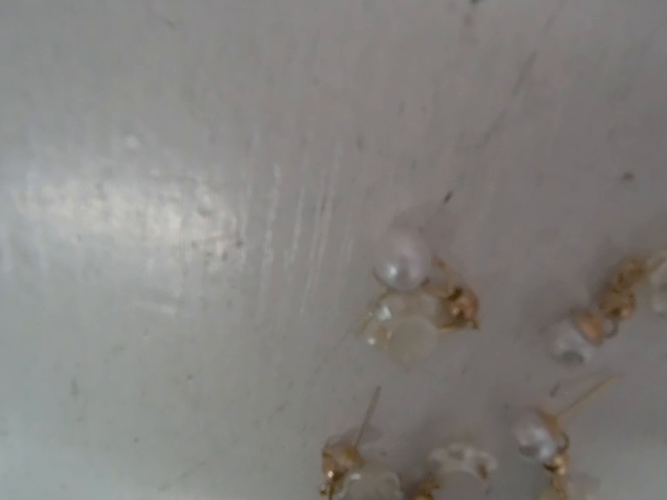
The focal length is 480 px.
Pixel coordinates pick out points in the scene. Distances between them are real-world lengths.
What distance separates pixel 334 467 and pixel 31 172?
65 mm

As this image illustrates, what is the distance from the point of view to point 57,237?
0.066 meters

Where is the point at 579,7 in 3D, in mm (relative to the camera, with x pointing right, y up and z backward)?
(28, 26, -55)

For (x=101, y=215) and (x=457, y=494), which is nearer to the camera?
(x=101, y=215)

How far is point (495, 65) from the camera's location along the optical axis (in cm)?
5.7

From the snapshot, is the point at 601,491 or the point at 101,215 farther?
the point at 601,491

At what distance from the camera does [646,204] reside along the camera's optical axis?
0.212ft

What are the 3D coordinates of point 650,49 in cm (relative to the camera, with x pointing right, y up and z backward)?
(3.7, 2.2, -5.7)

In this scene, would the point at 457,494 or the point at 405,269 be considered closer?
the point at 405,269

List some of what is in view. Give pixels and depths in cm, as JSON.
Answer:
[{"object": "white tabletop", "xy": [2, 110], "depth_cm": 5.9}]

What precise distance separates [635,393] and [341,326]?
1.97 inches

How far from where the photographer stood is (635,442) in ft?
0.275

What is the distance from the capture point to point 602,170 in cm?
6.3

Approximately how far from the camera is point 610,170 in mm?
63

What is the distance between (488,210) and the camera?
6.5cm

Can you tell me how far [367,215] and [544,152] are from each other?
0.077 feet

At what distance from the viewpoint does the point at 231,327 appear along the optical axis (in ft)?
0.240
